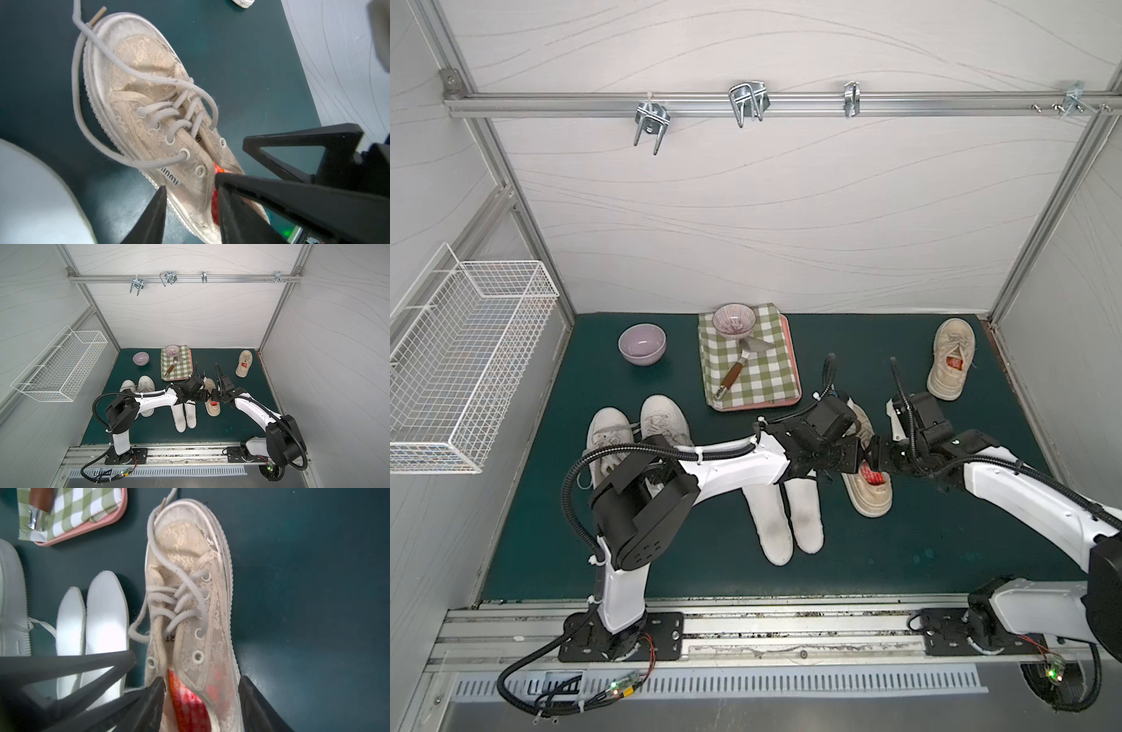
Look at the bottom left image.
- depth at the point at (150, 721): 6.8 cm
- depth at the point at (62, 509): 24.2 cm
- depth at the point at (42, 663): 8.7 cm
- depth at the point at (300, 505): 14.9 cm
